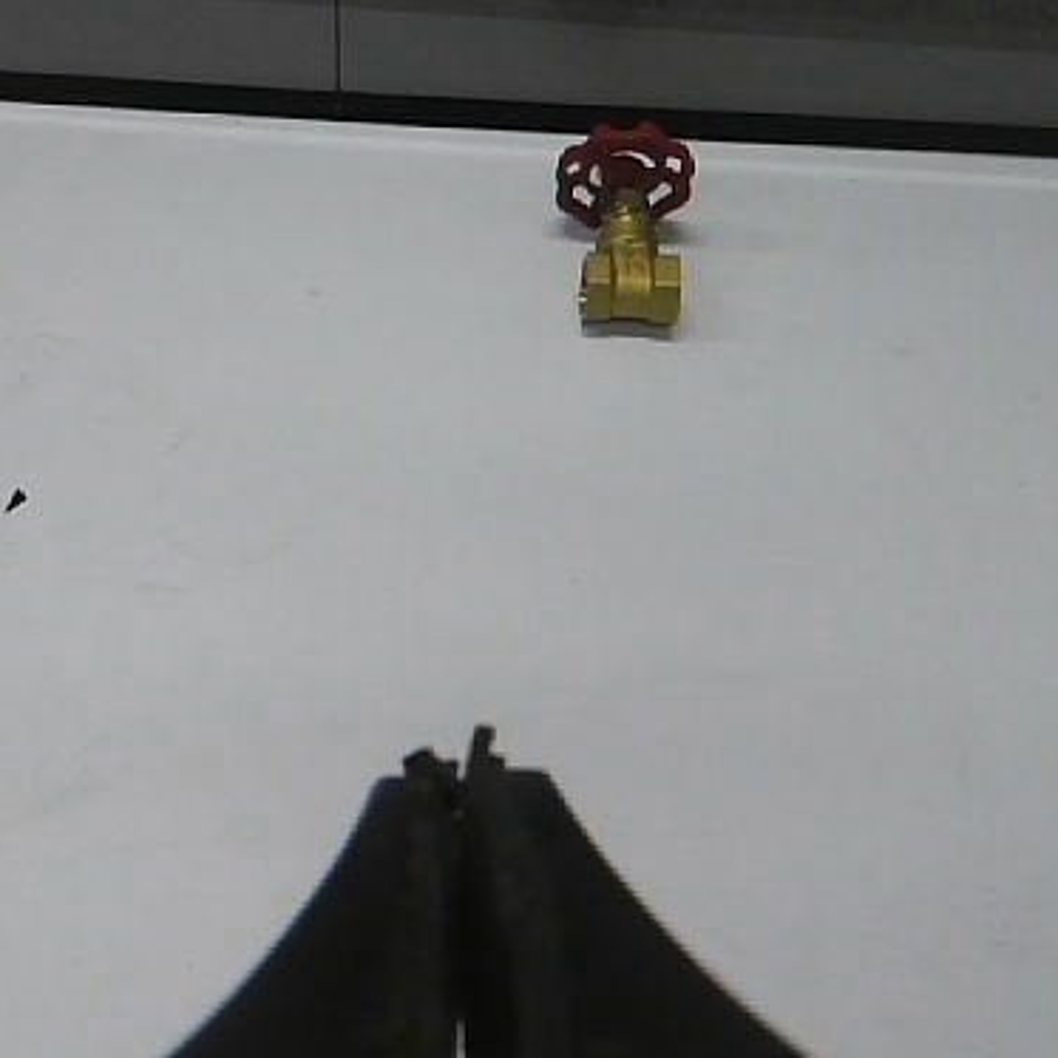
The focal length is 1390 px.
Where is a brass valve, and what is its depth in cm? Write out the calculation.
Position in the image: (625, 177)
Edge pixels: (626, 129), (626, 319)
Apparent size = 319 − 129 = 190 px
Actual size ≈ 7.2 cm
Depth = focal length × actual size / apparent size = 1390 × 7.2 / 190 = 52.7 cm
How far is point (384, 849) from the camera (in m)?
0.108
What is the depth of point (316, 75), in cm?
57.5
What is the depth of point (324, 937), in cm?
9.3
